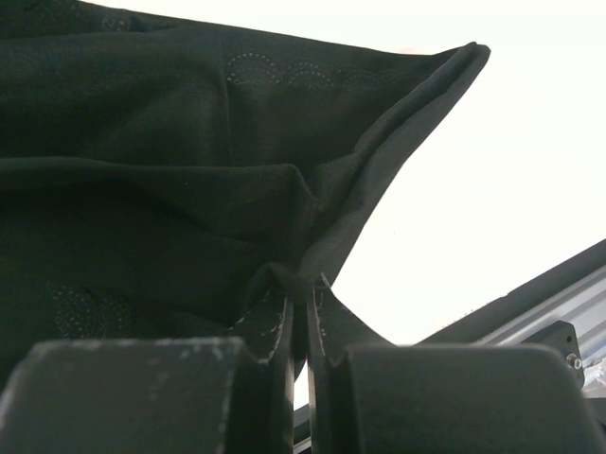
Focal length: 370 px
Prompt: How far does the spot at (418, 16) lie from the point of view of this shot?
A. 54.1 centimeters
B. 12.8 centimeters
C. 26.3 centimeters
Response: C.

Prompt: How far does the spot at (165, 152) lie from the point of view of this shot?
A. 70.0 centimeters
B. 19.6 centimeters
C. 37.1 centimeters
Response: B.

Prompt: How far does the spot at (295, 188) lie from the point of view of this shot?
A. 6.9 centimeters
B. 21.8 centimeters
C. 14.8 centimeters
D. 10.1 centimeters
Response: B.

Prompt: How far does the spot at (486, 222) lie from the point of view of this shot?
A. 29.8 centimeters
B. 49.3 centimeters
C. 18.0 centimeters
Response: A.

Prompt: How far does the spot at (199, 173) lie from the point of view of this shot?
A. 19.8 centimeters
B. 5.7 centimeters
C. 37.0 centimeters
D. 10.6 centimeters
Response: A.

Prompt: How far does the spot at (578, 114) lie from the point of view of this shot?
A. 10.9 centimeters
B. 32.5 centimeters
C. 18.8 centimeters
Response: B.

